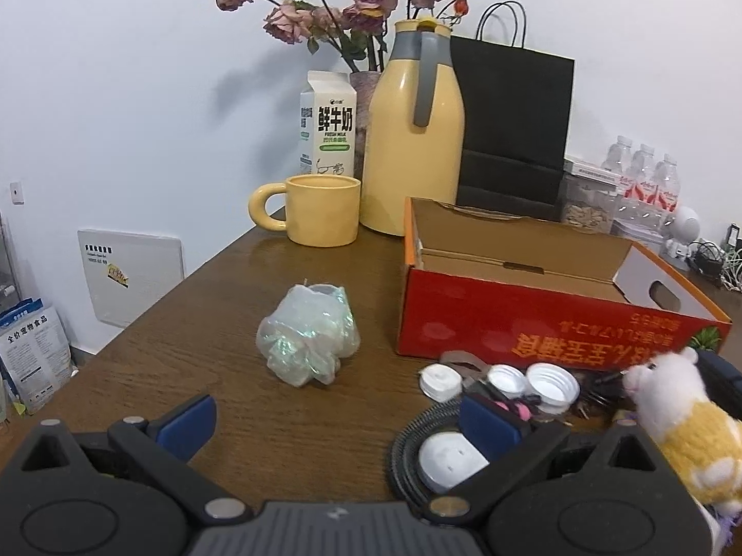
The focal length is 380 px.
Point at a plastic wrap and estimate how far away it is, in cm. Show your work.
Position in the image: (305, 340)
Endpoints: (276, 374), (345, 296)
Size in pixels = sqrt((345 - 276)**2 + (374 - 296)**2) = 104 px
Actual size ~ 6.7 cm
Distance = focal length * actual size / size in pixels = 380 * 6.7 / 104 = 24.5 cm
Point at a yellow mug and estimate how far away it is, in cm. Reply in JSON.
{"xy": [322, 203], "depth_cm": 44.4}
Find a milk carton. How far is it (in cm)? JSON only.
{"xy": [328, 99], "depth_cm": 53.3}
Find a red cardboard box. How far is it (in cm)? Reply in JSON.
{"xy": [505, 289], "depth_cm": 23.7}
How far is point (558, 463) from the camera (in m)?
0.080
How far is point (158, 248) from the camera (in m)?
0.940
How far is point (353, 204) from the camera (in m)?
0.465
